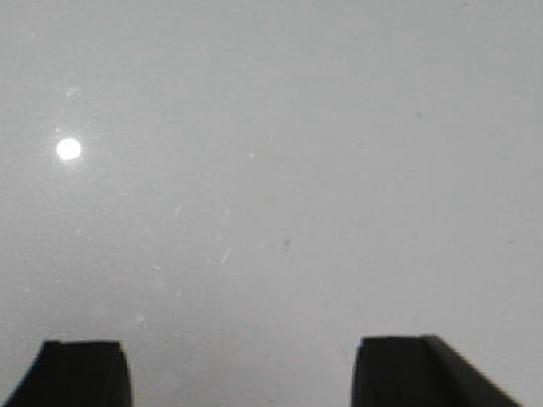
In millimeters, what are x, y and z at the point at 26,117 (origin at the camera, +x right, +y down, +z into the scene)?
(-128, -45, 369)

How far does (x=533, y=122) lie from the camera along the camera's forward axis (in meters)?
0.387

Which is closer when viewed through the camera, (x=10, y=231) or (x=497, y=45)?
(x=10, y=231)

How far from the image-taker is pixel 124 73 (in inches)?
15.20

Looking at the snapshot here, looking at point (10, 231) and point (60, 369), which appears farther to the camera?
point (10, 231)

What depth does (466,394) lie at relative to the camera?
3.57 inches

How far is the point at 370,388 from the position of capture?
0.327 feet

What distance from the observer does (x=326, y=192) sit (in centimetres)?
36.0

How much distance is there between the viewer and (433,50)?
0.406 m

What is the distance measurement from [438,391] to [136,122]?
29.8 centimetres

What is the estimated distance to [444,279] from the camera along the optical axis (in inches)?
13.48

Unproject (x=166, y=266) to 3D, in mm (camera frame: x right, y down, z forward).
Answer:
(-49, 30, 336)

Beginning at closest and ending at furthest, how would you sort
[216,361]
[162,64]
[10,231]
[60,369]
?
[60,369], [216,361], [10,231], [162,64]

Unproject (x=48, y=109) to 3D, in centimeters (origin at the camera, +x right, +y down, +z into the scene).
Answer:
(-11.8, -5.0, 37.2)

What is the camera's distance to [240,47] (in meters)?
0.399

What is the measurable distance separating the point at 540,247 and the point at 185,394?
18.2 centimetres

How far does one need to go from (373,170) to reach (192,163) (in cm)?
9.2

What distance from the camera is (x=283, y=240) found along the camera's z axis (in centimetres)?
34.6

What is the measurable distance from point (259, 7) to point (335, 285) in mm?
173

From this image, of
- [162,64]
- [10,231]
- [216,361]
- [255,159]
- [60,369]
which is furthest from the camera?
[162,64]

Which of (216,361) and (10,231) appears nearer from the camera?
(216,361)

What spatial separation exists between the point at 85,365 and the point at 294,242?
0.251 m

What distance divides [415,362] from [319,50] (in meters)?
0.318
